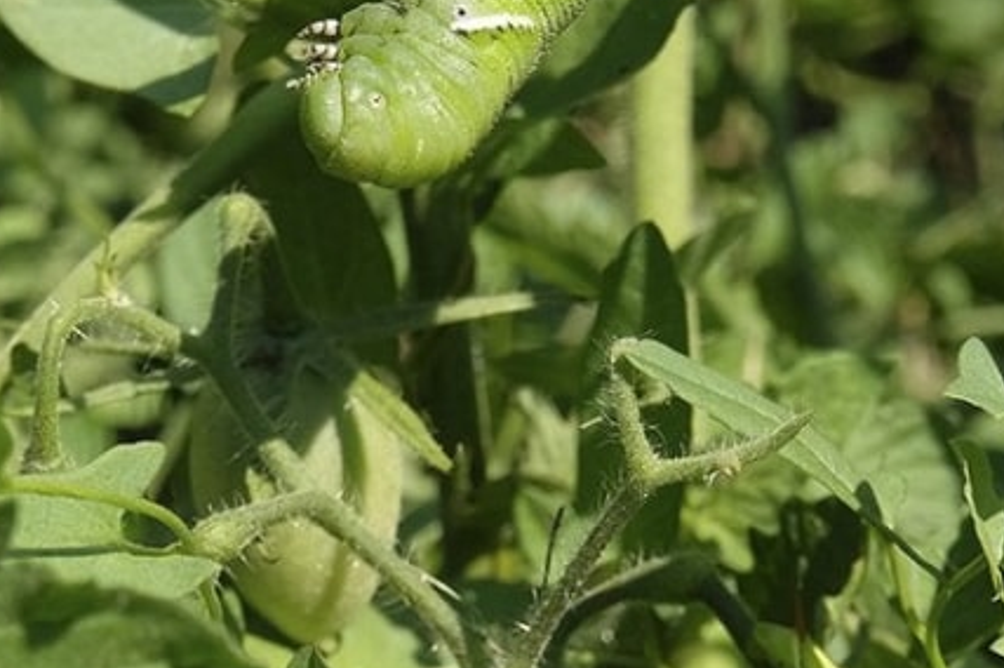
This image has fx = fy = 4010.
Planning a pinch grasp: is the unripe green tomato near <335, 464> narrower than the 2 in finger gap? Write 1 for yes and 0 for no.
1
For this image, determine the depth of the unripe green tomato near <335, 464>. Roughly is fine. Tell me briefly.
The camera sees the unripe green tomato near <335, 464> at a depth of 16 in.
